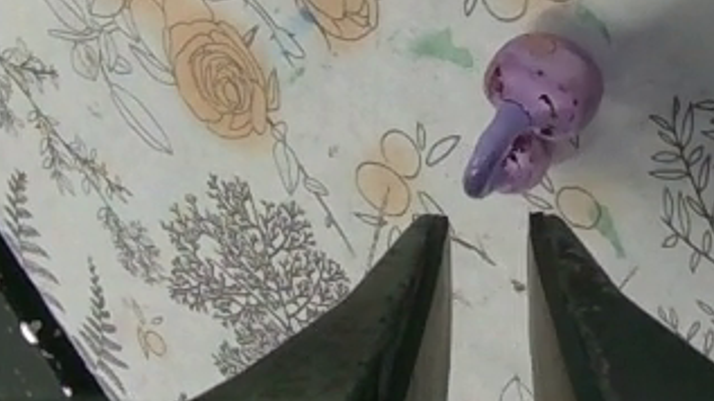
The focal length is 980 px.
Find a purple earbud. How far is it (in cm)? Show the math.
Pixel: (541, 75)
Opposite edges: (520, 191), (554, 37)
Span in the image = sqrt((554 - 520)^2 + (191 - 37)^2) = 158 px
Actual span ≈ 2.5 cm
Distance from the camera = focal length * actual span / span in the image = 980 * 2.5 / 158 = 15.5 cm
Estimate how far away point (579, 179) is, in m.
0.17
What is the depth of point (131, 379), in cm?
26.6
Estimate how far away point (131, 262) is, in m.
0.24
